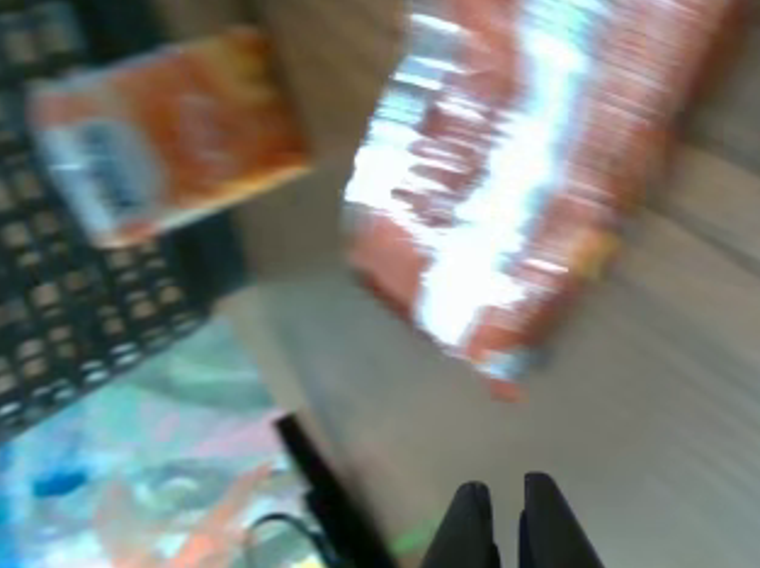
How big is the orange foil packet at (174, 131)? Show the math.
Real span ≈ 7.5 cm
Endpoints: (54, 177), (277, 93)
Span in the image = sqrt((277 - 54)^2 + (177 - 93)^2) = 238 px
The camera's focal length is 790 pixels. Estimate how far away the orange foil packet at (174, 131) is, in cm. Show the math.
Depth = focal length * real span / span in the image = 790 * 7.5 / 238 = 24.9 cm
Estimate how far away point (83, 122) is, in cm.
24.4
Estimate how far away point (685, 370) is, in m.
0.125
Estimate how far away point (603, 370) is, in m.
0.149
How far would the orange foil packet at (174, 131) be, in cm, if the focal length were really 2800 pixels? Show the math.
Depth = focal length * real span / span in the image = 2800 * 7.5 / 238 = 88.2 cm
